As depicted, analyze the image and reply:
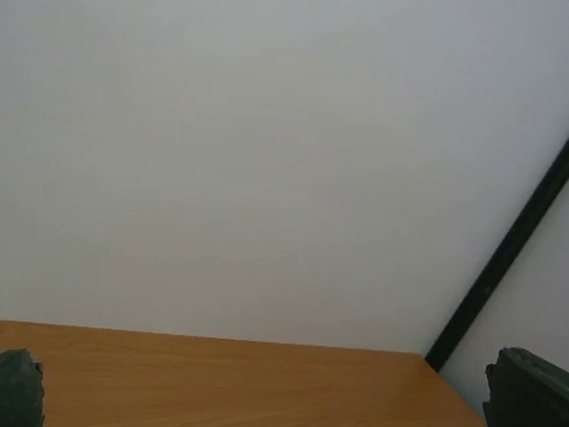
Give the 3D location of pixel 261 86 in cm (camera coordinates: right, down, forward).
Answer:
(-2.9, -16.1, 60.4)

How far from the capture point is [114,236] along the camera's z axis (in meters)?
0.62

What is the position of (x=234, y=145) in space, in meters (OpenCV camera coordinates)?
(-0.066, -0.090, 0.629)

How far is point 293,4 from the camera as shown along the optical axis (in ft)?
1.87

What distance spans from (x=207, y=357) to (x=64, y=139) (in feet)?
1.25

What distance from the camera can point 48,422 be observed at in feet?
1.64

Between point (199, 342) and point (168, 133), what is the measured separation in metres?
0.34

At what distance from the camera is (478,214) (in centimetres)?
90.9

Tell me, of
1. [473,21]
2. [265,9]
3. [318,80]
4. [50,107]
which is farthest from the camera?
[473,21]

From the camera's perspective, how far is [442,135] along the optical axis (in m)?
0.77

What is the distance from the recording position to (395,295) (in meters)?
0.92

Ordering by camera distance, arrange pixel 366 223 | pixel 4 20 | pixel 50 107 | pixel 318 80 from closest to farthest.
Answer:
pixel 4 20 → pixel 50 107 → pixel 318 80 → pixel 366 223

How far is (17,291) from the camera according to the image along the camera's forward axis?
1.948ft

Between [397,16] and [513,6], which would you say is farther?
[513,6]

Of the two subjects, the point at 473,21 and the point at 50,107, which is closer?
the point at 50,107

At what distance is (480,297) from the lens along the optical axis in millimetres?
998

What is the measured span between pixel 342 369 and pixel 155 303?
362 millimetres

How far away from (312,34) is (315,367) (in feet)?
1.76

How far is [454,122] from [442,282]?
0.34 metres

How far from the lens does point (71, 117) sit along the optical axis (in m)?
0.53

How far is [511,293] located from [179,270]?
0.66 m

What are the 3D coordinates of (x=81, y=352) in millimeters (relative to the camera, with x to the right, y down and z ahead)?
(-265, 182, 613)
